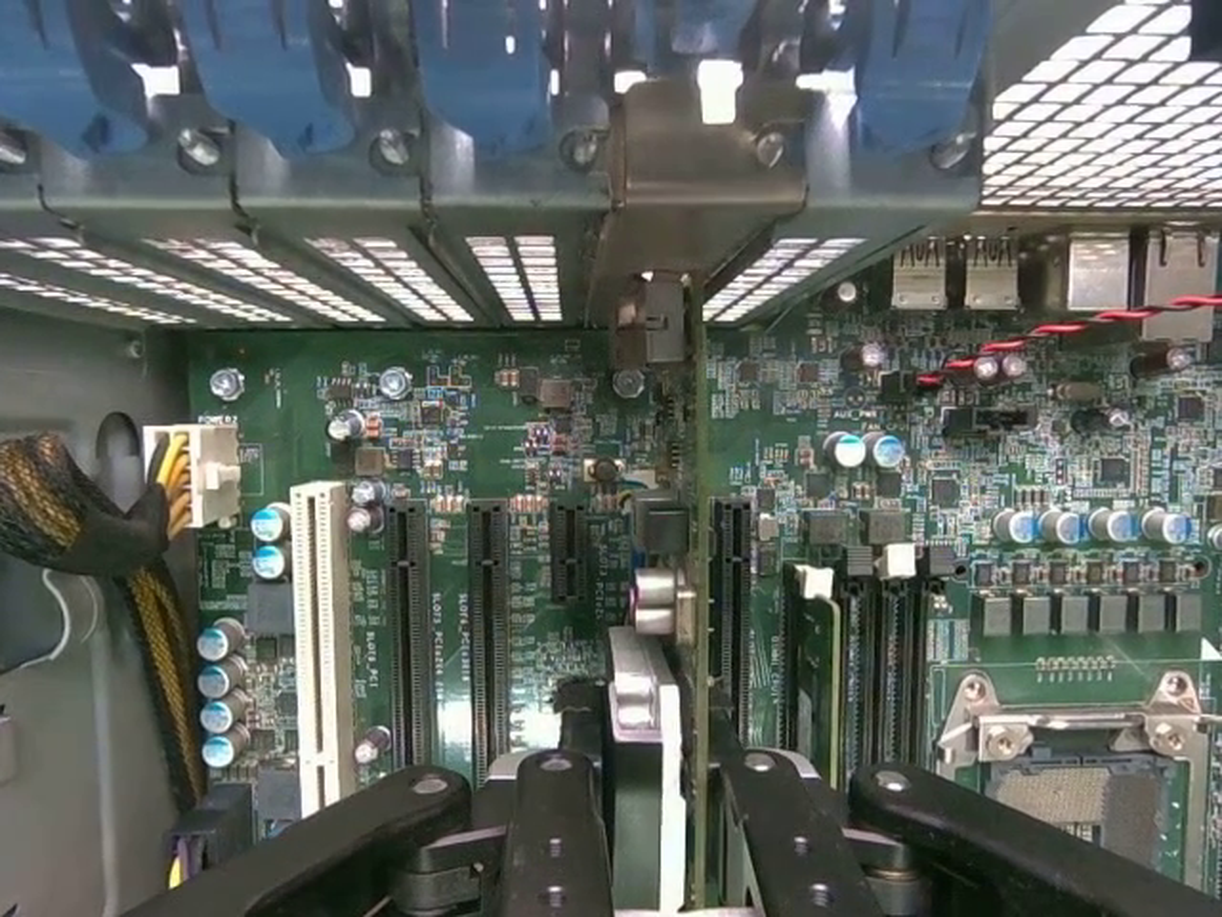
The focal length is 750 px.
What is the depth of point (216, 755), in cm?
18.5
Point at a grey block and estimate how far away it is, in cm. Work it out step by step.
Pixel: (270, 600)
Endpoints: (269, 583), (269, 635)
Apparent span = 635 - 583 = 52 px
Actual span ~ 1.3 cm
Distance from the camera = focal length * actual span / apparent span = 750 * 1.3 / 52 = 18.8 cm
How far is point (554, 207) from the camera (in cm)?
8.4
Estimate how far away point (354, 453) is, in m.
0.190
